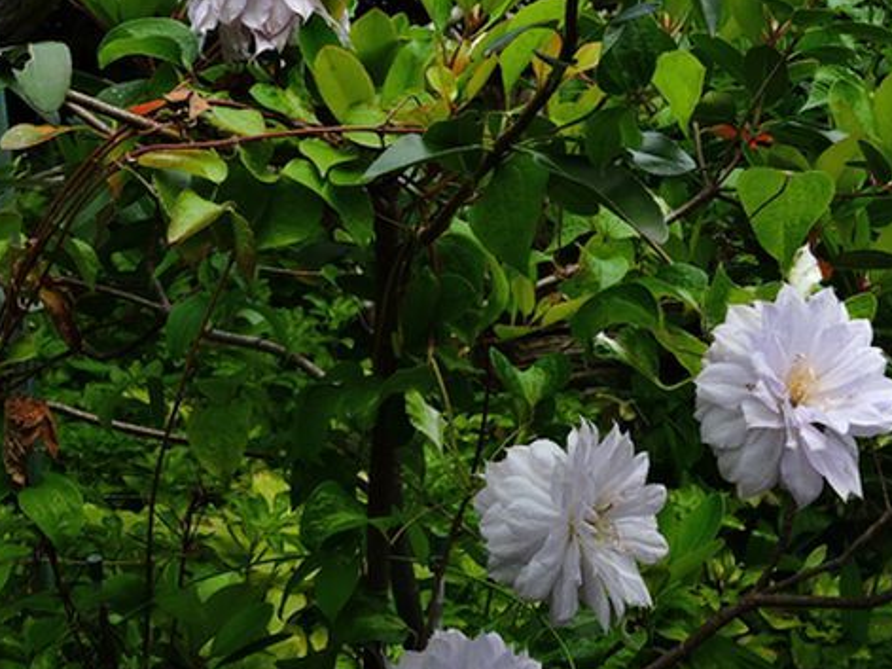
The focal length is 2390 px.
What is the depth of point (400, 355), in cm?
161.8
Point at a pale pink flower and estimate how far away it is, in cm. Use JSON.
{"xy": [794, 395], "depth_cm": 140.4}
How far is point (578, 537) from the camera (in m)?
1.467
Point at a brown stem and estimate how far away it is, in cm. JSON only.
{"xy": [385, 429], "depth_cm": 168.1}
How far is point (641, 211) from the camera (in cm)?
144.3
